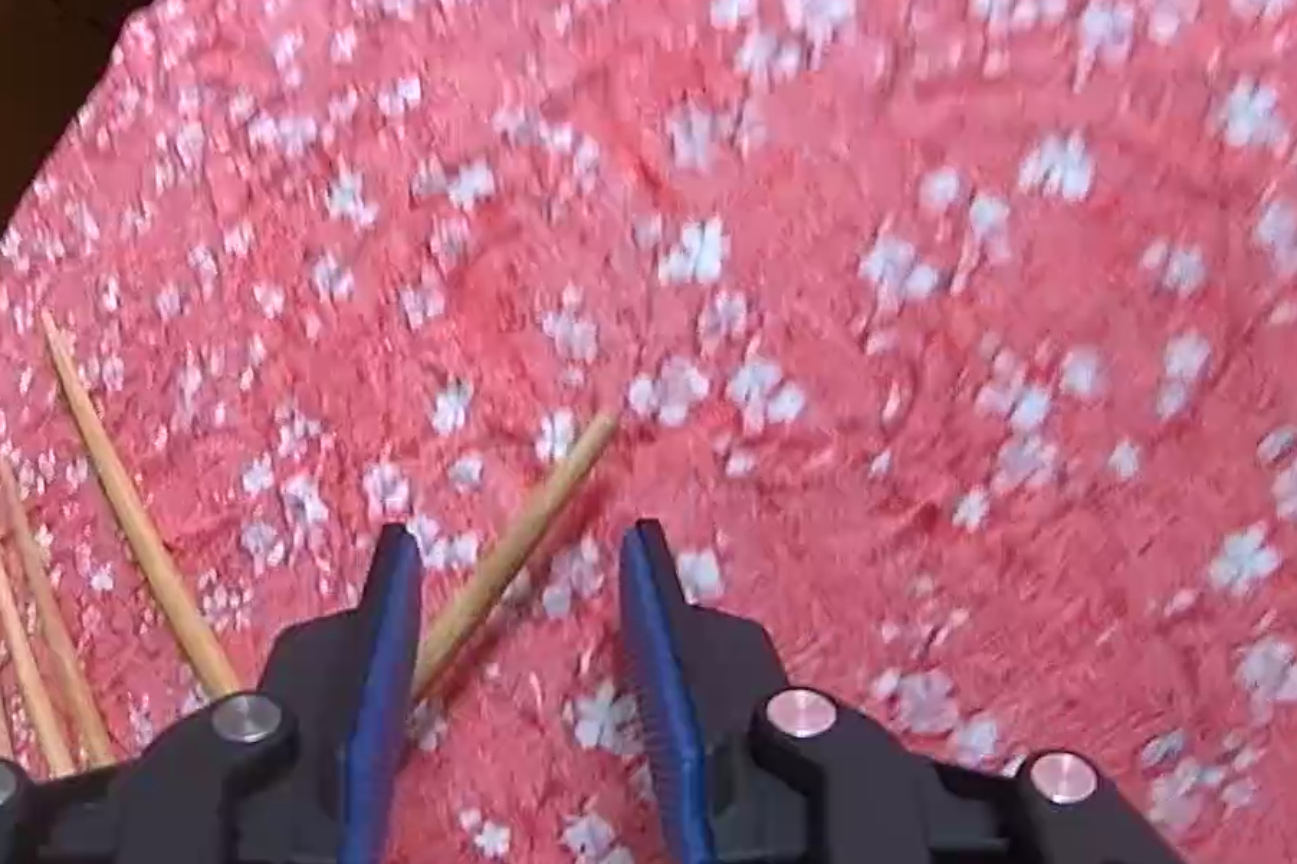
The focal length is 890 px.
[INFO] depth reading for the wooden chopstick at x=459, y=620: 14.8cm.
